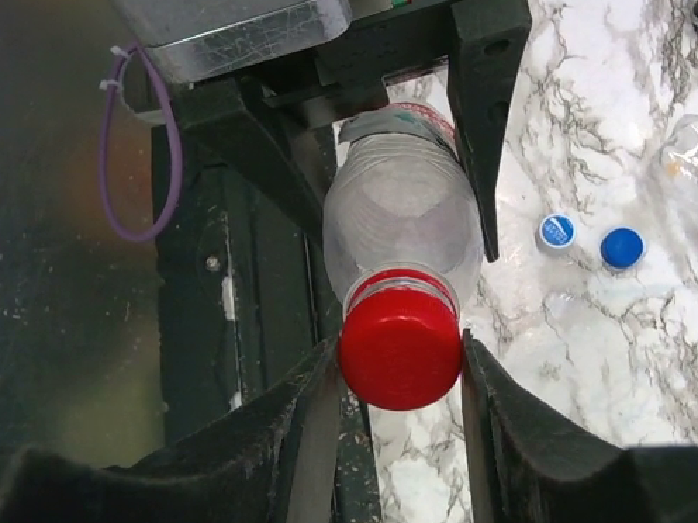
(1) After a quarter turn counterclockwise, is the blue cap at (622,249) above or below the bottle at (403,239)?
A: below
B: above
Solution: B
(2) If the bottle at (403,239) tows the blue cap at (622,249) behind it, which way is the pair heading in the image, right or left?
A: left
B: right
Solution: A
